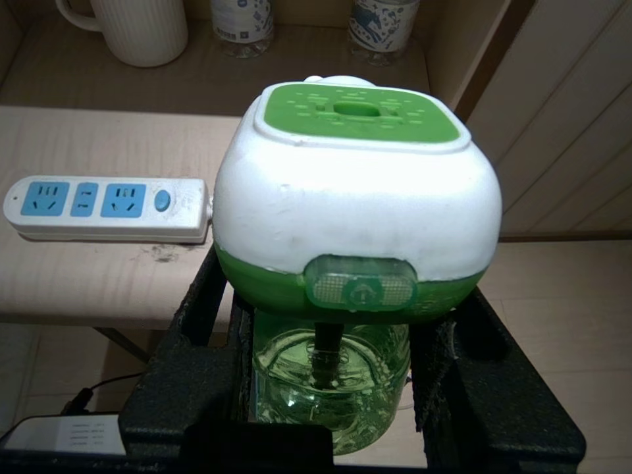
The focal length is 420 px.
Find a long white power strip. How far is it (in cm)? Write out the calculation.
Position in the image: (60, 208)
Opposite edges: (106, 240), (107, 177)
Size in pixels = √((107 - 106)² + (240 - 177)²) = 63 px
Actual size ≈ 5.5 cm
Distance = focal length · actual size / size in pixels = 420 · 5.5 / 63 = 36.7 cm
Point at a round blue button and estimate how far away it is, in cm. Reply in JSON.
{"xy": [163, 198], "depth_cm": 36.0}
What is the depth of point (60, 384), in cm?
102.5
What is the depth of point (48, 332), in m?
1.079
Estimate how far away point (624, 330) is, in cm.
110.4
